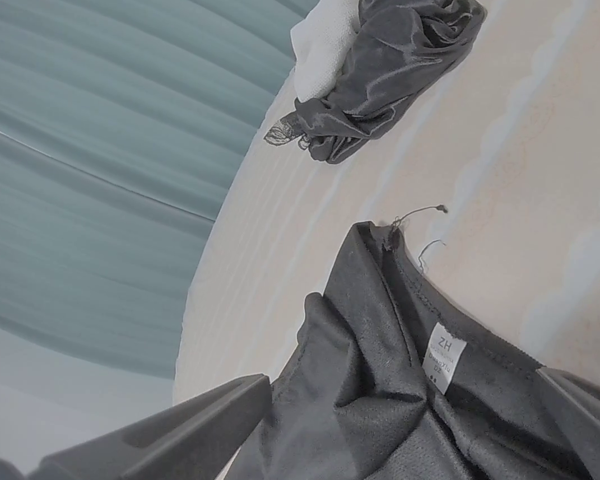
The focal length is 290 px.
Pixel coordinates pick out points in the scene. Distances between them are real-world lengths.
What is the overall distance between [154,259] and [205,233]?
378mm

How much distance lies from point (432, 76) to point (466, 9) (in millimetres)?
67

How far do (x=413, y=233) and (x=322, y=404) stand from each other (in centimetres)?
12.5

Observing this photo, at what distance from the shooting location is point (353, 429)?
120 millimetres

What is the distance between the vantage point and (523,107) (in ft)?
0.365

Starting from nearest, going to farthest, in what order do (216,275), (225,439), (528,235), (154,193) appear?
(225,439), (528,235), (216,275), (154,193)

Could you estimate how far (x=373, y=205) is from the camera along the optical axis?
8.38 inches

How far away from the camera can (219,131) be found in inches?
59.97

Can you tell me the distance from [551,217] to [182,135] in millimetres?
1676

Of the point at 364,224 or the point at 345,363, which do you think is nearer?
the point at 345,363

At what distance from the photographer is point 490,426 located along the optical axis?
8.3 centimetres

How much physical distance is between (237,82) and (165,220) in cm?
86.4

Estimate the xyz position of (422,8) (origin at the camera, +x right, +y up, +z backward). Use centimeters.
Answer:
(8.1, 17.9, -17.0)

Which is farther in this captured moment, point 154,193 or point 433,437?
point 154,193

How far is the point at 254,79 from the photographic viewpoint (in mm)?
1417

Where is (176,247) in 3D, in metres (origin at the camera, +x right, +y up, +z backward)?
(-0.765, -0.046, -1.815)

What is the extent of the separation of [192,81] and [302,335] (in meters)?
1.539

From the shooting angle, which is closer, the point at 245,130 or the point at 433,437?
the point at 433,437

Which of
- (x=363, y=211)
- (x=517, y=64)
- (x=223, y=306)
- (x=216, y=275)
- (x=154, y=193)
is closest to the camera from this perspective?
(x=517, y=64)

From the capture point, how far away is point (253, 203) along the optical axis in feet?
2.211

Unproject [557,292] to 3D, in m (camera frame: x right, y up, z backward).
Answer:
(0.093, -0.021, -0.078)

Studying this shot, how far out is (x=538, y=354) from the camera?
78 mm

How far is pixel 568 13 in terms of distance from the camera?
3.55 inches
